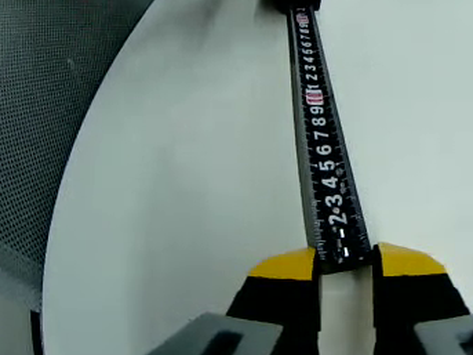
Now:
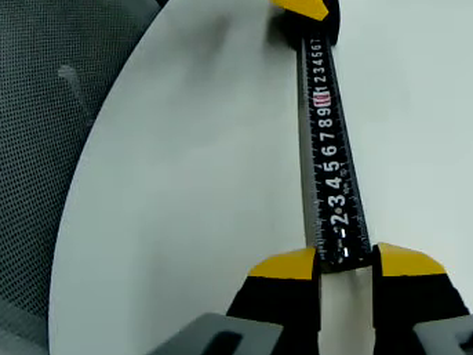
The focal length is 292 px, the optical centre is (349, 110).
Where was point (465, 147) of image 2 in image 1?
[434, 86]
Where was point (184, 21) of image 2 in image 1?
[182, 0]
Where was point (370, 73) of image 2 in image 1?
[349, 31]
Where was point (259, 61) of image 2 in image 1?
[252, 26]
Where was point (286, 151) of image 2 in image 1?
[274, 91]
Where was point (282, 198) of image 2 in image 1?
[270, 127]
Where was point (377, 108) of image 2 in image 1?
[355, 57]
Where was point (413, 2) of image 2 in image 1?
out of view
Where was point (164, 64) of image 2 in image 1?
[165, 34]
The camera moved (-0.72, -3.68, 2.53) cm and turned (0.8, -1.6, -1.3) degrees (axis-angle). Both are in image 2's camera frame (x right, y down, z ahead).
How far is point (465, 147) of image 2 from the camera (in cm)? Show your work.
In image 1: (434, 86)
Lens distortion: too large to triangulate
Depth by eye ≈ 17.8 cm
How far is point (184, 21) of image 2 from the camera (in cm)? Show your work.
In image 1: (182, 0)
Lens distortion: too large to triangulate
Depth by eye ≈ 29.6 cm
